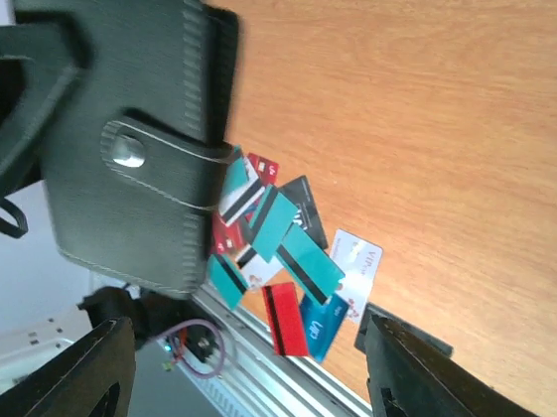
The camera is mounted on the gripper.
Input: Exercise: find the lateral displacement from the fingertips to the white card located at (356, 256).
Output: 10.8 centimeters to the right
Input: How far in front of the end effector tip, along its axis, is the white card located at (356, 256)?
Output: 26.0 centimeters
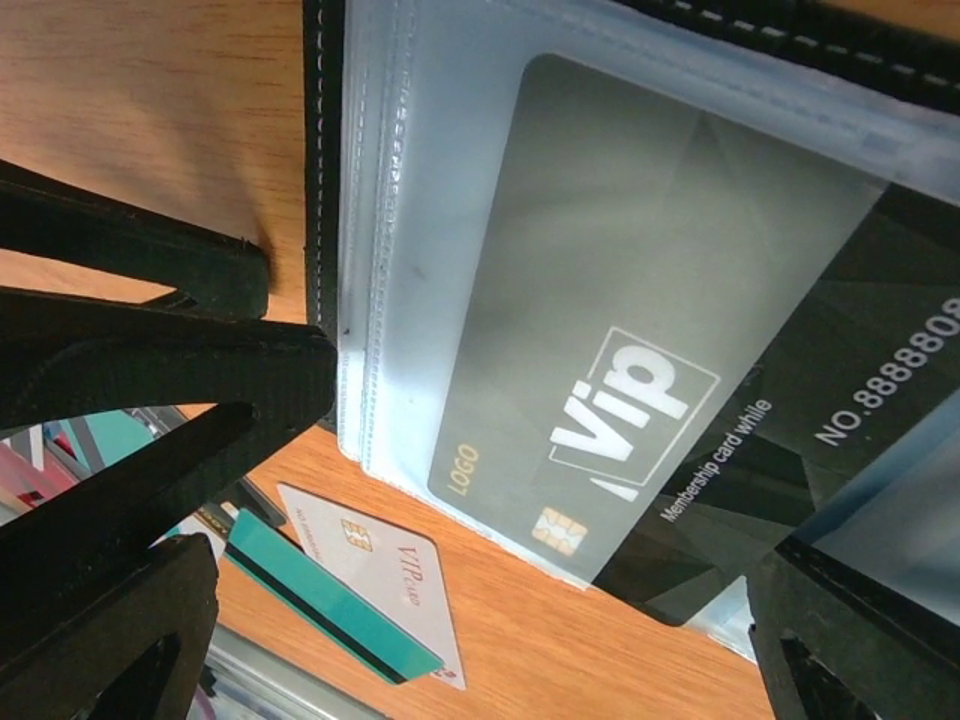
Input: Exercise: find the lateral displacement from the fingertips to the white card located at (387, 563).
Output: 2.6 centimeters to the left
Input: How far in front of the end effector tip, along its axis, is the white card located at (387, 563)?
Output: 5.5 centimeters
